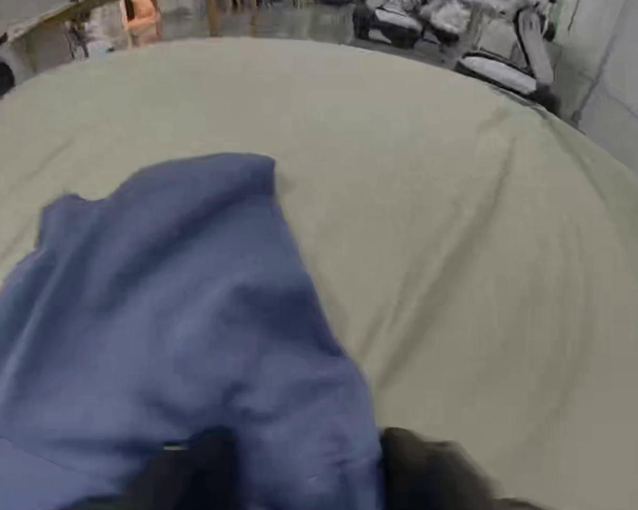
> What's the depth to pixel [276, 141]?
Approx. 0.222 metres
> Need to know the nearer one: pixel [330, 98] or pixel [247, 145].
Pixel [247, 145]
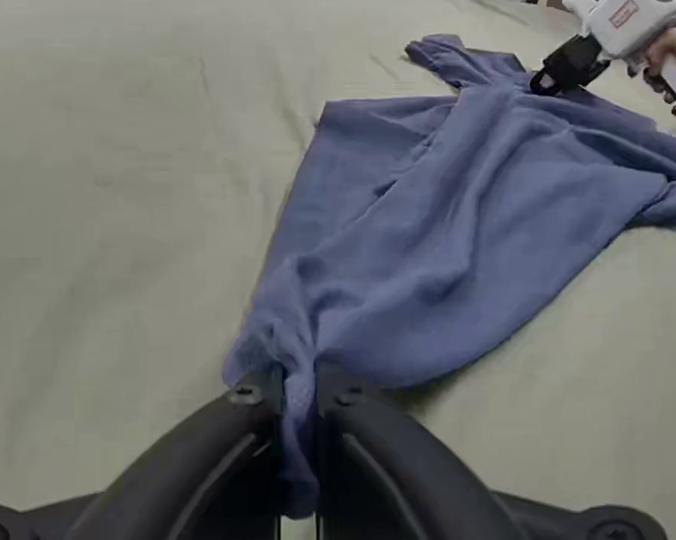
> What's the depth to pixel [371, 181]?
Approx. 0.278 metres
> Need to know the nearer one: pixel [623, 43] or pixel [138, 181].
Pixel [138, 181]
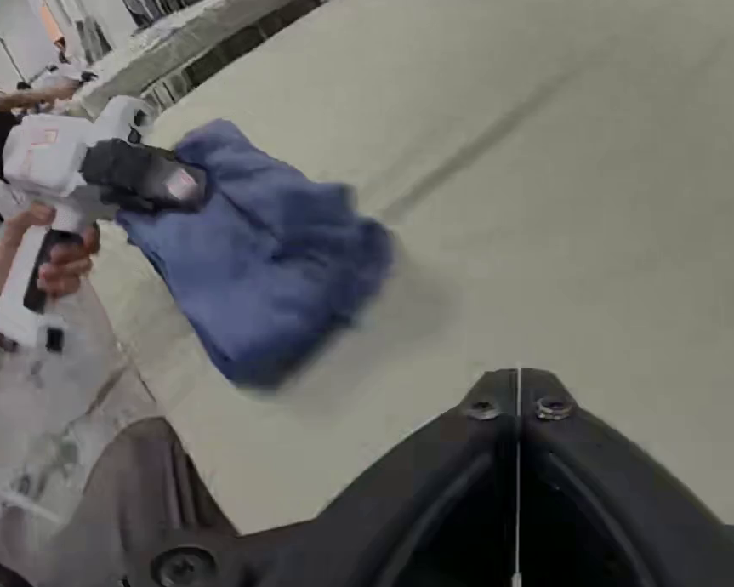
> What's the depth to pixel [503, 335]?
Approx. 0.254 metres
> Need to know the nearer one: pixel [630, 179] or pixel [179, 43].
Pixel [630, 179]
